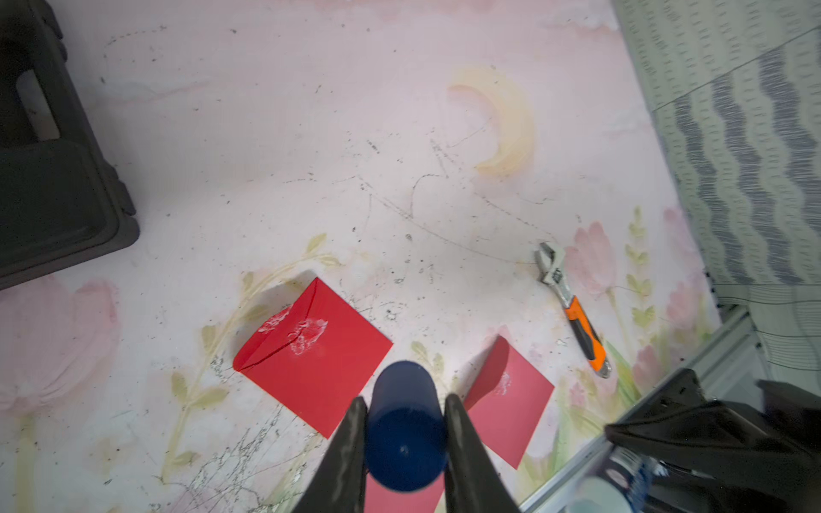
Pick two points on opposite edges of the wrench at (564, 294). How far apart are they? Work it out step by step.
True size ~ 19.4 cm
Edges: (543, 242), (597, 374)
Size in the image = sqrt((597 - 543)**2 + (374 - 242)**2) = 143 px
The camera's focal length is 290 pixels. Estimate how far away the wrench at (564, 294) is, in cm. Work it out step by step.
Distance from the camera = focal length * true size / size in the image = 290 * 19.4 / 143 = 39.3 cm
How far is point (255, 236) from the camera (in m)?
0.29
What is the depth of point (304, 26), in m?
0.33
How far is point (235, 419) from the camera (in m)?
0.27
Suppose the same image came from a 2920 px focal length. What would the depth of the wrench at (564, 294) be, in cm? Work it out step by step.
Distance from the camera = focal length * true size / size in the image = 2920 * 19.4 / 143 = 396.1 cm
